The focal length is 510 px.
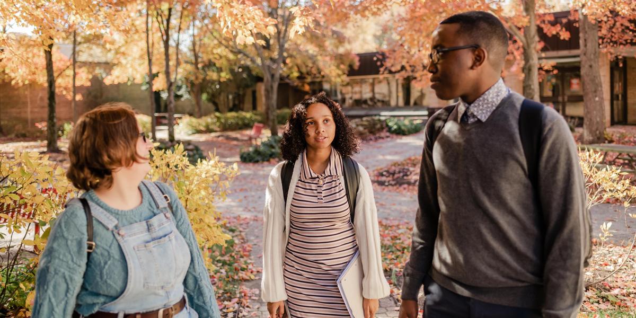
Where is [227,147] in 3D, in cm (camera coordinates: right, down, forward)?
(-394, -52, 2245)

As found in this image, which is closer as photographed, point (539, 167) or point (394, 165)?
point (539, 167)

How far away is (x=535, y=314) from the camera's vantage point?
184 centimetres

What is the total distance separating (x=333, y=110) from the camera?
3.46 metres

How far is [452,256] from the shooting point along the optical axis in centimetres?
200

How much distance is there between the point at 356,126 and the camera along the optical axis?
24.6 meters

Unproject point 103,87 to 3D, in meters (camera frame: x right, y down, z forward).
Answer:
(-13.47, -4.47, 32.28)

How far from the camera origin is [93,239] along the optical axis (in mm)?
1990

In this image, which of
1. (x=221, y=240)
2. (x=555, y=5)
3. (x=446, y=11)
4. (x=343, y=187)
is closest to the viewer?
(x=343, y=187)

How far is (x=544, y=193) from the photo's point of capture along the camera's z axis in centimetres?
178

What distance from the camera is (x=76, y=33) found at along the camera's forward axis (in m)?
19.1

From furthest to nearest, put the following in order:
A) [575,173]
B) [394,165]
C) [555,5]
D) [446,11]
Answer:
1. [555,5]
2. [394,165]
3. [446,11]
4. [575,173]

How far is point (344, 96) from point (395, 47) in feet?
54.7

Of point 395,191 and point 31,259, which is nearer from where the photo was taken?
point 31,259

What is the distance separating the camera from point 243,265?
21.1ft

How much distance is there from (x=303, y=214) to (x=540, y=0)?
43.6 feet

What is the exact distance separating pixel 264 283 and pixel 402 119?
82.4ft

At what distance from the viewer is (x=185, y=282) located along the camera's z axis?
2379 millimetres

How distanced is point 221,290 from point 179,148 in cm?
185

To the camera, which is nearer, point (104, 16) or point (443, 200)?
point (443, 200)

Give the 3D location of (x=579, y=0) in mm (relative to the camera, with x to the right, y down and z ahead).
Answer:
(4151, -2519, 8172)

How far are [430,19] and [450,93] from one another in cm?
1037

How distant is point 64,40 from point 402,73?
1142cm
